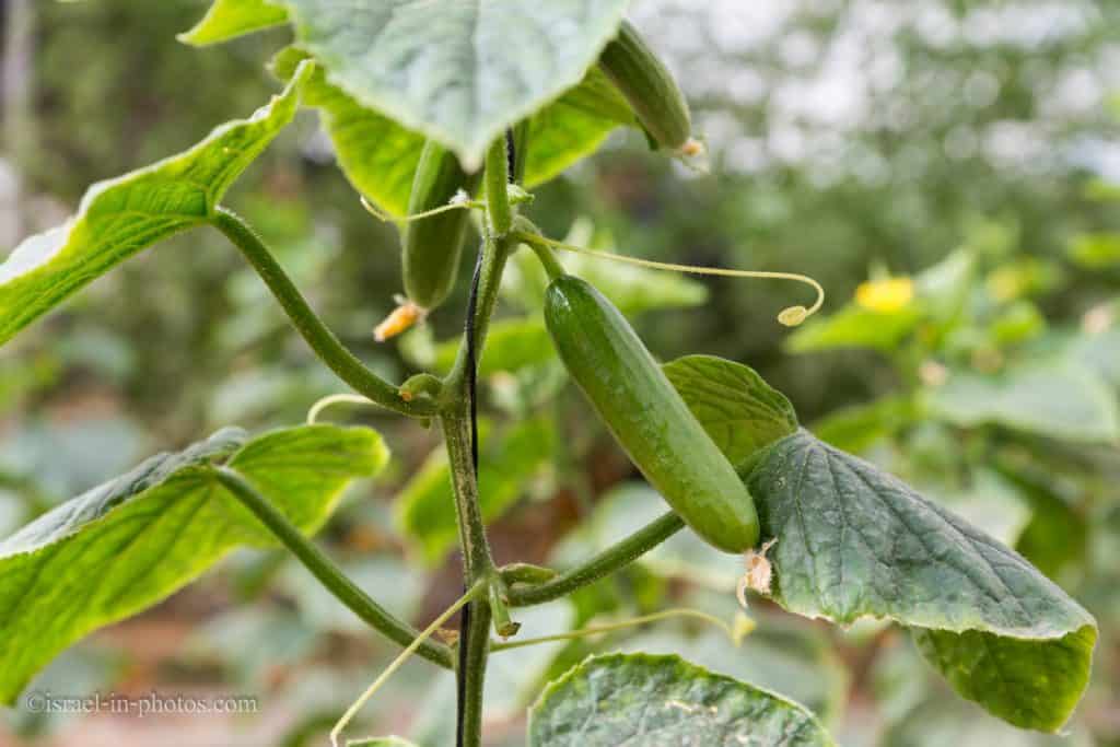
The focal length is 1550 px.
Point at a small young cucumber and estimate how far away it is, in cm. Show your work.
Pixel: (648, 416)
Edge pixels: (551, 283), (746, 548)
Span in the image = √((746 - 551)² + (548 - 283)²) = 329 px
Actual span ≈ 12.5 cm
Distance from the camera = focal length × actual span / span in the image = 1550 × 12.5 / 329 = 58.9 cm
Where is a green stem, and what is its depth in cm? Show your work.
Pixel: (329, 570)
Edge pixels: (216, 469), (453, 666)
Span in the image = √((453 - 216)² + (666 - 469)²) = 308 px
Actual span ≈ 13.0 cm
Distance from the camera = focal length × actual span / span in the image = 1550 × 13.0 / 308 = 65.4 cm
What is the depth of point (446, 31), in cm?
49.5
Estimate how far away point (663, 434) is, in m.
0.584
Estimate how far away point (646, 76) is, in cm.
61.0
